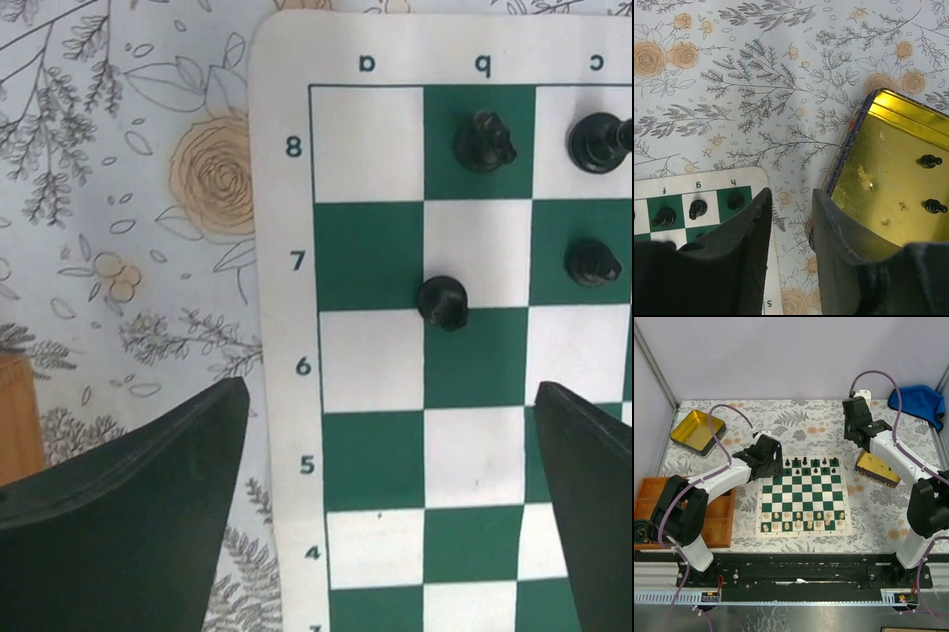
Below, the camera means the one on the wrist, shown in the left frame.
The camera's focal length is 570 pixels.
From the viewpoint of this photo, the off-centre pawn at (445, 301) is 187 millimeters away.
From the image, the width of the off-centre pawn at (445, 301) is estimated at 17 millimeters.
